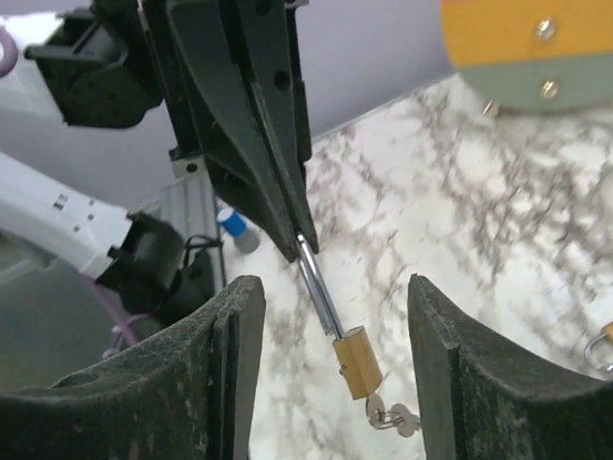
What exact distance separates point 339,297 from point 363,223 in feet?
0.351

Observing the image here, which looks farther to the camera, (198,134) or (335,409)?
(335,409)

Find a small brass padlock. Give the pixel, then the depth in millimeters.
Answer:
(358,363), 195 millimeters

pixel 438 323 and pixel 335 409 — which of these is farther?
pixel 335 409

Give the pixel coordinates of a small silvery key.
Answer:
(407, 426)

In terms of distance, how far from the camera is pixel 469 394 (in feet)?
0.216

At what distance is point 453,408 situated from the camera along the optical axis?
0.245ft

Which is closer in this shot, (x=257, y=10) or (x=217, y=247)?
(x=257, y=10)

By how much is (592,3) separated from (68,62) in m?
0.466

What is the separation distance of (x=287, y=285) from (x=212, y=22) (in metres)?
0.403

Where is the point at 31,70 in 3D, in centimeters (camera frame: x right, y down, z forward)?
(-17.6, -10.3, 32.4)

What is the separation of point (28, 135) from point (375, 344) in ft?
1.913

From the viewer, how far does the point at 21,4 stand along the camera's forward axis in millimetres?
613

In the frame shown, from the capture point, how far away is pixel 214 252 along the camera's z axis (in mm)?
671

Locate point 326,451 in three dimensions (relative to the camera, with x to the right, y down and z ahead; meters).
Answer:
(0.019, 0.199, 0.432)

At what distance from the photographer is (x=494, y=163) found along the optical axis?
22.36 inches

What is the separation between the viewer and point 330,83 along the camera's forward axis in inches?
29.94

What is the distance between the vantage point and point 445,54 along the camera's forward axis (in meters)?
0.761

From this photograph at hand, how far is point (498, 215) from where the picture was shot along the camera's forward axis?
51.8 cm
